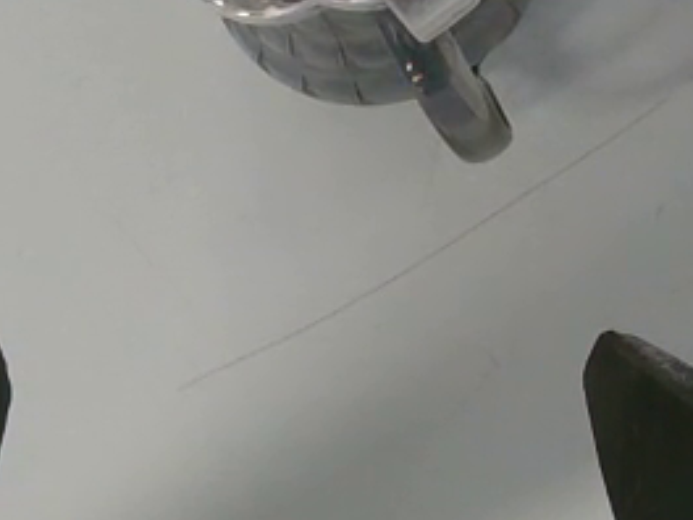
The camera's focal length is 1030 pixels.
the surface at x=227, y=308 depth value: 14.1 in
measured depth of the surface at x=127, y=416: 14.5 in
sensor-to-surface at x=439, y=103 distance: 10.2 in
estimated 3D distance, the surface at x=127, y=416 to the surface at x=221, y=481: 1.7 in
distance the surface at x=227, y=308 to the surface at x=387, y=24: 5.4 in
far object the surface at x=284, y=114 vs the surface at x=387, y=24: the surface at x=284, y=114
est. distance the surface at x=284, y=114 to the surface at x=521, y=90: 3.1 in
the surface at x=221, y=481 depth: 14.2 in
